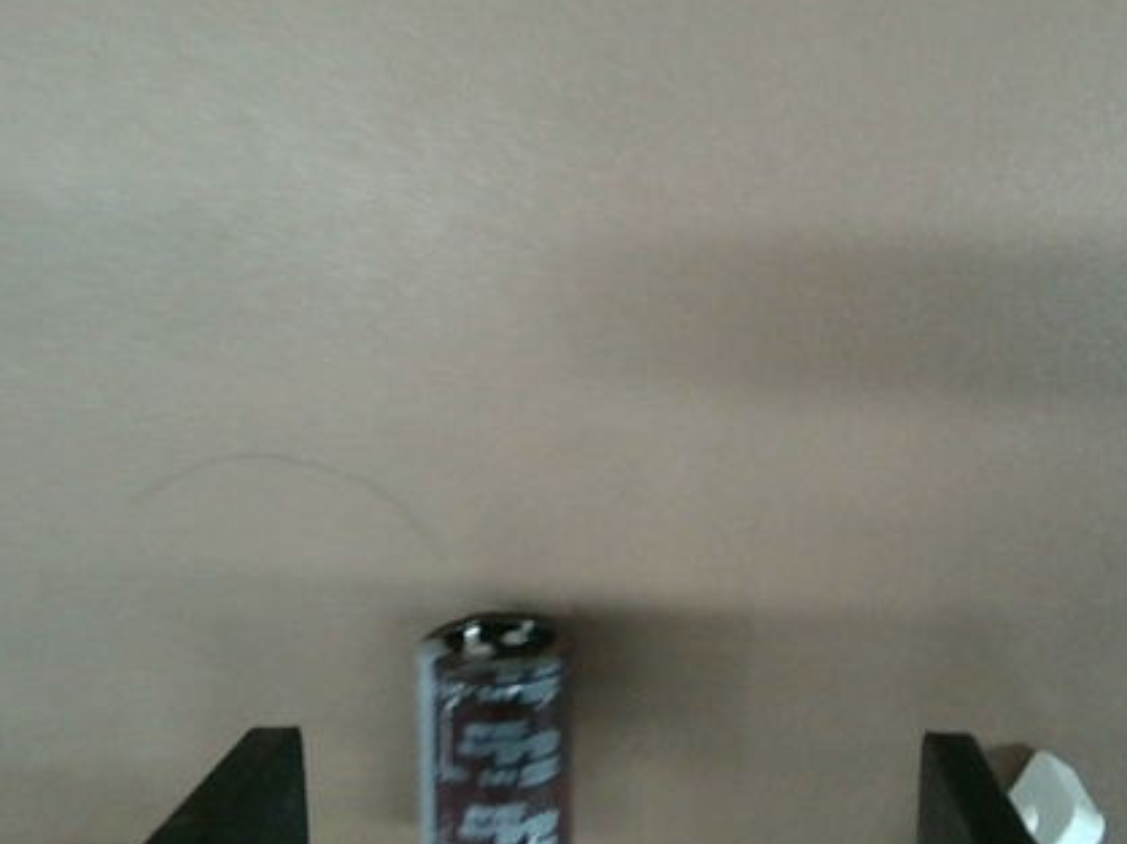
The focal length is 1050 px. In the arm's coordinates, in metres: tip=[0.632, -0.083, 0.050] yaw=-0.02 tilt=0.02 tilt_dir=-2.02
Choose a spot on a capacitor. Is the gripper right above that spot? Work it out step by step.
Capacitor: at (492, 667)
Going straight down, the gripper lands at: (630, 664)
Error right in the image: about -0.024 m
Error up in the image: about 0.009 m
Image right, in the arm's axes = (cos(yaw), sin(yaw)) = (cos(-0.02), sin(-0.02)) = (1.000, -0.020)
Image up, in the arm's axes = (-sin(yaw), cos(yaw)) = (0.020, 1.000)
Move = error right * image right + error up * image up = -0.024 * (1.000, -0.020) + 0.009 * (0.020, 1.000) = (-0.024, 0.009) m
Goal = tip + move = (0.632, -0.083) + (-0.024, 0.009) = (0.608, -0.074) m
Length of the move = sqrt((-0.024)^2 + 0.009^2) = 0.026 m
Lined up (within 0.02 m)? 0.026 >= 0.02, so no
